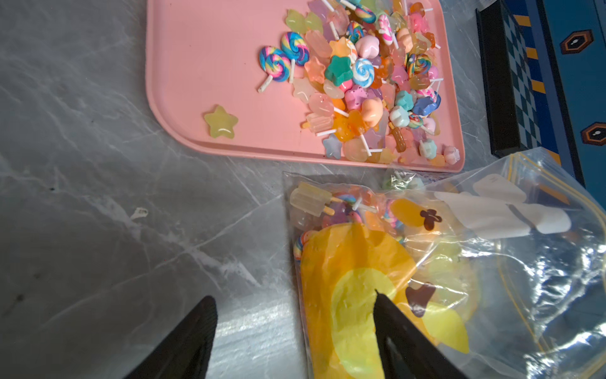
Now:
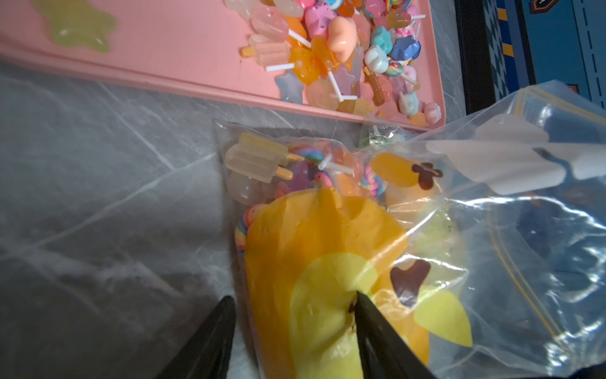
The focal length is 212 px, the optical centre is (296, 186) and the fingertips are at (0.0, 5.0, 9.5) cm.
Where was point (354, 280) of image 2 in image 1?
[375, 286]
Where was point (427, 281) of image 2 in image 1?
[433, 299]
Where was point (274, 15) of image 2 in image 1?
[324, 100]
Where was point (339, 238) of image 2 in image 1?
[366, 258]
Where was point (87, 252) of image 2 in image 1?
[216, 253]
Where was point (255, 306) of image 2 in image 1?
[306, 300]
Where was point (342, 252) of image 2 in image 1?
[368, 268]
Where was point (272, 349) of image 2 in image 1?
[317, 330]
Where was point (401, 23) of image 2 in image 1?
[421, 86]
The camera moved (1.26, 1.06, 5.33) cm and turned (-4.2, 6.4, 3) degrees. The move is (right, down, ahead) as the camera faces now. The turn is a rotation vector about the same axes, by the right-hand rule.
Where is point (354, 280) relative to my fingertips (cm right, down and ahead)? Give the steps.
Match in image 1: (375, 286)
Lens distortion: small, but non-square pixels can throw off triangulation
Depth by eye: about 8.9 cm
Right of the camera: about 2.4 cm
Down from the camera: about 3.7 cm
From the fingertips = (right, down, depth) - fingertips = (2.4, 3.7, 8.9) - (0.0, 5.0, 9.5) = (2.4, -1.3, -0.6) cm
If I closed now, would that point be between the fingertips? maybe
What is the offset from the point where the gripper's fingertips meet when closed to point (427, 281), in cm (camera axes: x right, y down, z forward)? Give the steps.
Match in image 1: (433, 299)
Lens distortion: small
Without the rotation = (433, 299) rotated by (4.2, -6.4, -3) degrees = (402, 268)
Shift in x = 402 - 427 = -25 px
Pixels from centre = 402 - 296 = 106 px
Depth = (focal length * move right - pixels from centre * move ahead) / shift = (212 * 1.26 - 106 * 5.33) / (-25) = (267.12 - 564.98) / (-25) = -297.86 / (-25) = 11.9 cm
Right of the camera: about 7.4 cm
Down from the camera: about 5.0 cm
From the fingertips = (right, down, depth) - fingertips = (7.4, 5.0, 11.9) - (0.0, 5.0, 9.5) = (7.4, 0.0, 2.4) cm
If I closed now, would that point be between the fingertips? no
